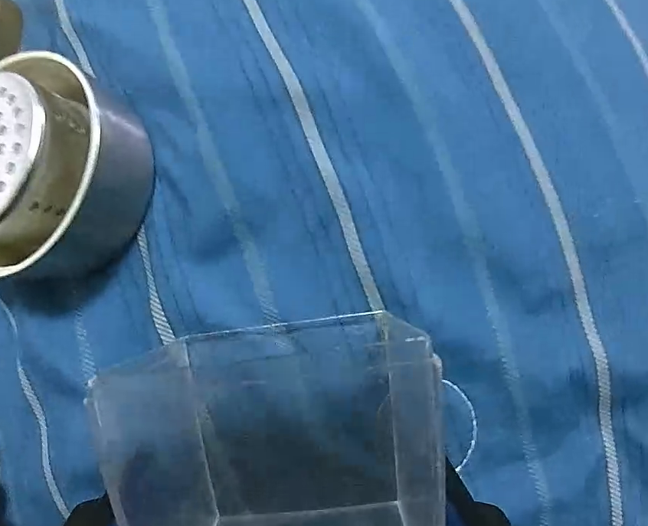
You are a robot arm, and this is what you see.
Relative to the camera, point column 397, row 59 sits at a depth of 0.157 m.
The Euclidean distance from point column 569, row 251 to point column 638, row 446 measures 0.085 m.
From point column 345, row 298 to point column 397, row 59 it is 0.088 m.
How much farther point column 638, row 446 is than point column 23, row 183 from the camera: 0.040 m.
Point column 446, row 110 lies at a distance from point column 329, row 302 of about 0.079 m.
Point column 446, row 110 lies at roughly 0.156 m from the camera.
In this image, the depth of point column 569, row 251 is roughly 0.152 m.
